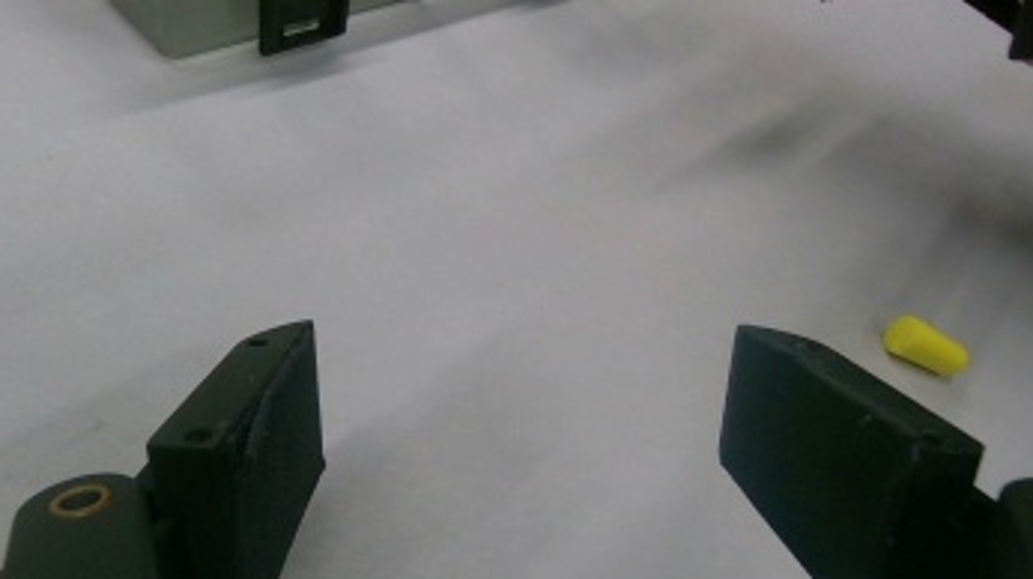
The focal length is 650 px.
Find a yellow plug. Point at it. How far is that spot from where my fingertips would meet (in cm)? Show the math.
Where the fingertips would meet: at (515, 395), depth ~ 11.2 cm
Yellow plug: at (924, 347), depth ~ 19.5 cm
Forward = object depth - fingertip depth = 19.5 - 11.2 = 8.3 cm
Right of the fingertips ~ 13.2 cm
Down from the fingertips ~ -0.9 cm
Distance = sqrt(forward**2 + right**2 + down**2) = sqrt(8.3**2 + 13.2**2 + (-0.9)**2) = 15.6 cm
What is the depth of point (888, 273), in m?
0.226
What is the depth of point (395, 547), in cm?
12.1
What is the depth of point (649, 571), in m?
0.136
